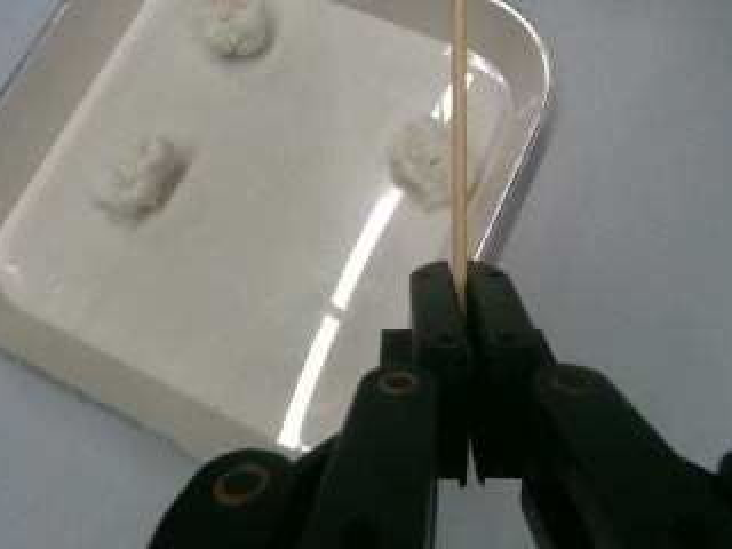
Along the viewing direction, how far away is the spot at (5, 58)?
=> 7.2 inches
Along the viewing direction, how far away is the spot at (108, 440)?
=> 5.9 inches
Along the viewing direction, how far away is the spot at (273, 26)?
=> 6.7 inches
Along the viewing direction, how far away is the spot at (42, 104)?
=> 6.4 inches
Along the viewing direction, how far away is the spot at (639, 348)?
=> 5.3 inches
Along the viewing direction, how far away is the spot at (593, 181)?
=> 5.8 inches
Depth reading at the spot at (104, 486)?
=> 5.8 inches
